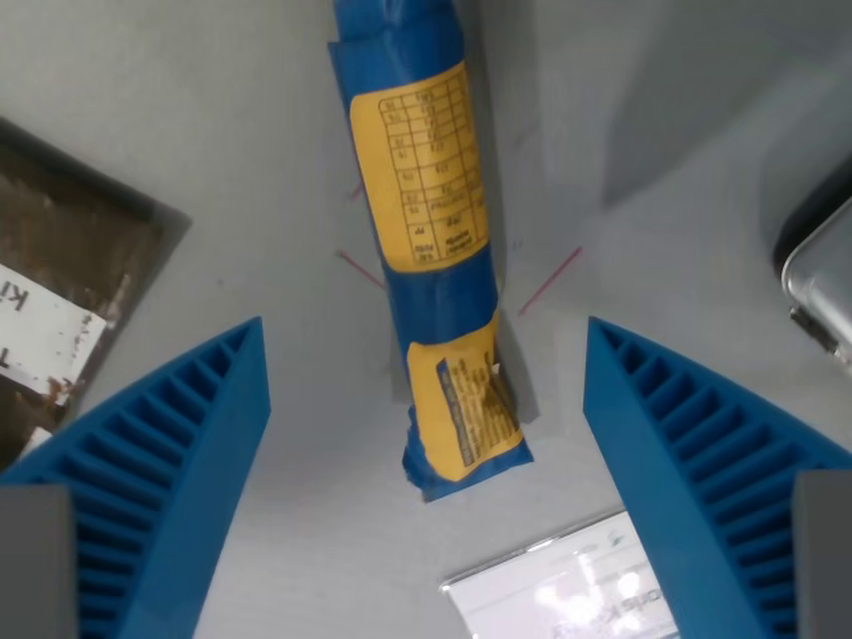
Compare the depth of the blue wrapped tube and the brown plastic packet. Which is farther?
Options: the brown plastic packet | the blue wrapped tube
the brown plastic packet

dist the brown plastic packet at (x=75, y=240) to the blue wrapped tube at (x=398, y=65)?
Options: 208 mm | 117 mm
117 mm

